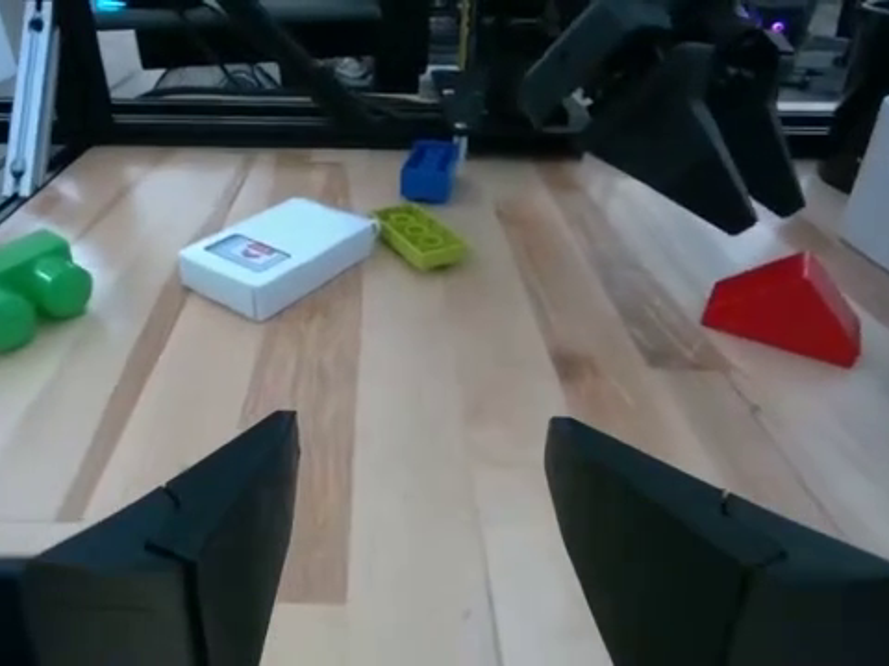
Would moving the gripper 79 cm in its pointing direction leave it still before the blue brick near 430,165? No
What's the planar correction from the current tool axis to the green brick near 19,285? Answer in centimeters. 17.3 cm left / 2.1 cm down
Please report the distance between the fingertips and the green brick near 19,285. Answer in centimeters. Roughly 24.6 cm
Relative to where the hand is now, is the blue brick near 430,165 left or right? Right
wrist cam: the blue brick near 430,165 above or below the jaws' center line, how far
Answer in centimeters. 1.9 cm up
